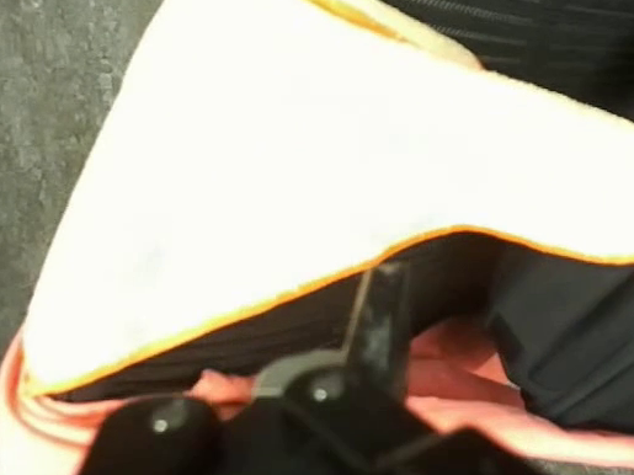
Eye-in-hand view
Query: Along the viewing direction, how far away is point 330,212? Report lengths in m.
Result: The z-distance from the camera to point 330,212 is 0.312 metres.
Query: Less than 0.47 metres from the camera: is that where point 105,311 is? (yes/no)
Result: yes
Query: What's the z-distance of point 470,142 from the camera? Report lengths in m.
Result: The depth of point 470,142 is 0.283 metres.
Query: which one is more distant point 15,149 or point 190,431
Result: Of point 15,149 and point 190,431, the camera is farther from point 15,149.
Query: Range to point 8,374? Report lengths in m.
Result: In camera coordinates, point 8,374 has a depth of 0.385 metres.
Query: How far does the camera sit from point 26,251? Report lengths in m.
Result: The camera depth at point 26,251 is 1.882 metres.
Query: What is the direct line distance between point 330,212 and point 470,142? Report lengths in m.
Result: The actual distance between point 330,212 and point 470,142 is close to 0.057 metres.
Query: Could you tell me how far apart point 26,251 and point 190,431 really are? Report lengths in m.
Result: The straight-line distance between point 26,251 and point 190,431 is 1.851 metres.
